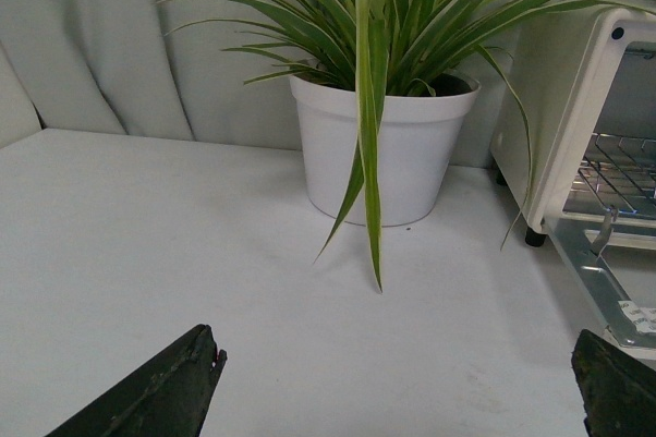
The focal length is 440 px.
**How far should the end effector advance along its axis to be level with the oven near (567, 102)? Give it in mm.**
273 mm.

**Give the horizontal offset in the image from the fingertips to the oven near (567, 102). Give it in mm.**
It's 161 mm to the right.

